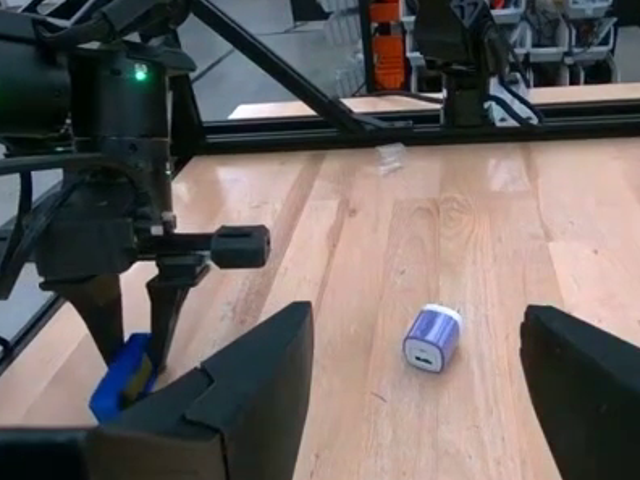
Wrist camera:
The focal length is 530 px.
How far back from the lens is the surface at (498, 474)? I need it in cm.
28.2 cm
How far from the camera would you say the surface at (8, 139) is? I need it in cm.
29.2 cm
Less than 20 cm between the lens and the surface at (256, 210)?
no
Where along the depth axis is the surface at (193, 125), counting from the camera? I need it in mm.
682 mm
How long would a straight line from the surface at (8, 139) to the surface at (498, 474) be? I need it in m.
0.323 m
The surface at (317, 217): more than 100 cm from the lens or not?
no
